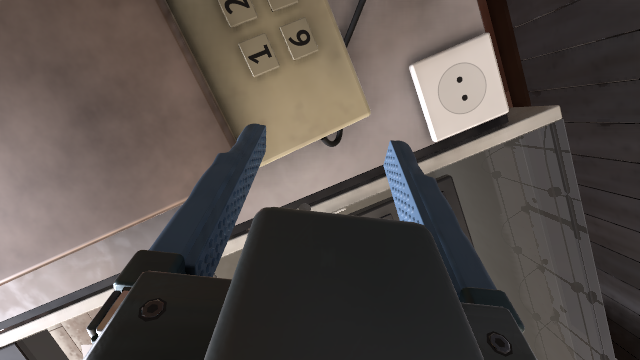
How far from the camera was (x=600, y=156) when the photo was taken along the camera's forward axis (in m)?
0.97

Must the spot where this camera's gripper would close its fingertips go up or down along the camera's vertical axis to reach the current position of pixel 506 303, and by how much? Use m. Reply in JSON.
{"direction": "down", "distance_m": 0.052}

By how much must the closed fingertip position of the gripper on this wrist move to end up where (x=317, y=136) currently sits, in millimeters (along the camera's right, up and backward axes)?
(-6, 19, -89)

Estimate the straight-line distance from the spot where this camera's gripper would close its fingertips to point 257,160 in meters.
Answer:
0.04

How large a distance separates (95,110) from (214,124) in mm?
86

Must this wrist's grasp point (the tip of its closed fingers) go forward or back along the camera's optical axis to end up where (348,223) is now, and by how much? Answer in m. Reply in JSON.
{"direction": "back", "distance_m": 0.118}

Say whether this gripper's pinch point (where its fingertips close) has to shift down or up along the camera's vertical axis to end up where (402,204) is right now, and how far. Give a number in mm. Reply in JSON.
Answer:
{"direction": "down", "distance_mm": 30}

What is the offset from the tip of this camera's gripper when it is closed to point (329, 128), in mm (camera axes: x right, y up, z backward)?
(5, 26, -91)

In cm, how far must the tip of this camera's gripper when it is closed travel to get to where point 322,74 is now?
11.0

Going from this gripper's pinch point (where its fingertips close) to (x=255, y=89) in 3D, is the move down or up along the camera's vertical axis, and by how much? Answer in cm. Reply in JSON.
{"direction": "up", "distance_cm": 5.5}

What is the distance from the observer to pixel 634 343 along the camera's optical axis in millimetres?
1149

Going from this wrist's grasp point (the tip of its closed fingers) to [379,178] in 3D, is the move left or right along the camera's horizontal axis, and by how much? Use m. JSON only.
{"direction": "right", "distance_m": 0.063}

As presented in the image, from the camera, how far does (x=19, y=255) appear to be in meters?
0.23

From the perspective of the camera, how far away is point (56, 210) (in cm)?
22.9

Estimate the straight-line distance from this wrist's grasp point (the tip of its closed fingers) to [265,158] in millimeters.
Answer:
95

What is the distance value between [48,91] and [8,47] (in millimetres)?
36

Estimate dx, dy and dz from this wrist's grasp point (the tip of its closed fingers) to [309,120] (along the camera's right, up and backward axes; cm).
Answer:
(-1.3, 3.2, -8.6)

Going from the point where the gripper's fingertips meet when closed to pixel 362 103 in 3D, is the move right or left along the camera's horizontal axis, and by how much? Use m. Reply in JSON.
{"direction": "right", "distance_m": 0.034}

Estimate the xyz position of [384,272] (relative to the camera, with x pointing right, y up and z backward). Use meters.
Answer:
(0.009, -0.013, -0.041)

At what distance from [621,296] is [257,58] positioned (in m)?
1.59
